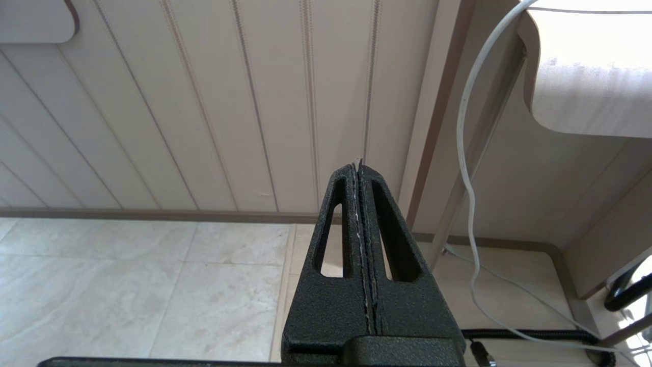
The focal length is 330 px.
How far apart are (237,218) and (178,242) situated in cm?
17.9

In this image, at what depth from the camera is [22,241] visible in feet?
3.231

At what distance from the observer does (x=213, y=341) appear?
0.777 metres

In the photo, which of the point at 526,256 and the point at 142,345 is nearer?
the point at 142,345

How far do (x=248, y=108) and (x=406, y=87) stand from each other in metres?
0.341

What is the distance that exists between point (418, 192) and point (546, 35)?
0.542 m

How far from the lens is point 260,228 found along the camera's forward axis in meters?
0.999

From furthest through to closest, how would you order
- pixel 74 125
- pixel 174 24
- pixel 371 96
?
1. pixel 74 125
2. pixel 371 96
3. pixel 174 24

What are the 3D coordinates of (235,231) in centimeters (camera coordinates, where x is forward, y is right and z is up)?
(98.8, -27.7, -12.4)

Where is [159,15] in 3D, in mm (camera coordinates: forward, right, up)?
(585, -302, 313)

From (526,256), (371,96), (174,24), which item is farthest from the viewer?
(526,256)

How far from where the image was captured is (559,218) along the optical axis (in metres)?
0.853

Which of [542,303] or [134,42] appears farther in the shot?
[542,303]

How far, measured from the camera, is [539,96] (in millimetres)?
248

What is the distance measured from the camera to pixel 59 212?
40.02 inches

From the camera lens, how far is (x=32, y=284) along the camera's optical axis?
0.899 meters

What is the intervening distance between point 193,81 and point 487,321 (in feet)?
2.880

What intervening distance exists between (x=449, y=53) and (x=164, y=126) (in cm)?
62.9

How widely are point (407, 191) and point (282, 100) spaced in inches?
14.52

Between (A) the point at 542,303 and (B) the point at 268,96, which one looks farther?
(A) the point at 542,303

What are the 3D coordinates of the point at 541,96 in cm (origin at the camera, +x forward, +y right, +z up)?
(24.8, 16.2, 7.1)

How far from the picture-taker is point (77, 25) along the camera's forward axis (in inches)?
23.52

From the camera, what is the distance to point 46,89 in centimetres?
70.3
